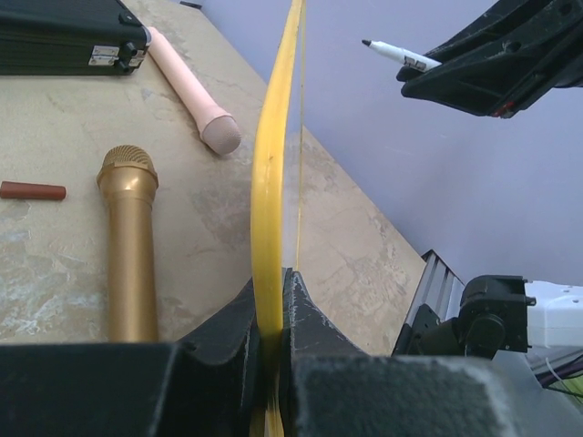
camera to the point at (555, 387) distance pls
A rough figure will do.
I'd estimate 65 cm.
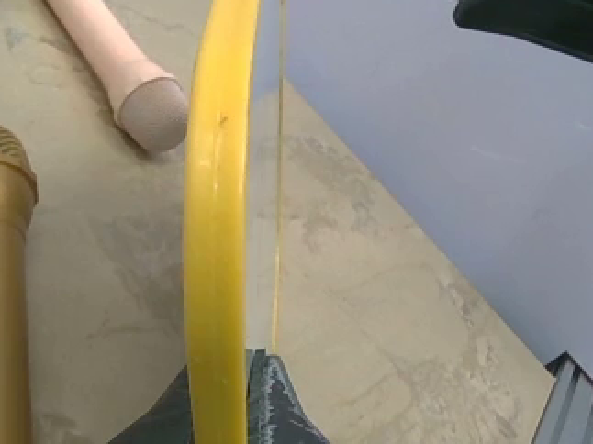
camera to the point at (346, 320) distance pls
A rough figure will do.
I'd estimate 51 cm.
